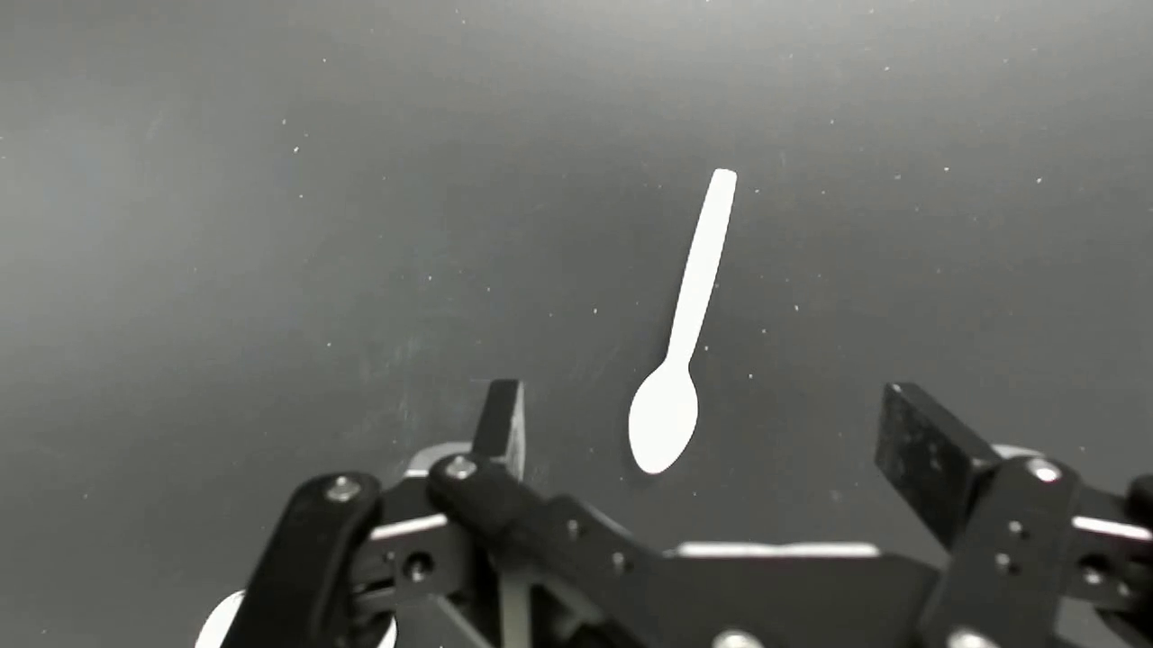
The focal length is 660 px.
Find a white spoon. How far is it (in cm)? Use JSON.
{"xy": [685, 328], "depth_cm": 31.5}
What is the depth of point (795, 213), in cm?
29.7
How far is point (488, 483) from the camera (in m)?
0.11
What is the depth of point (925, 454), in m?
0.14
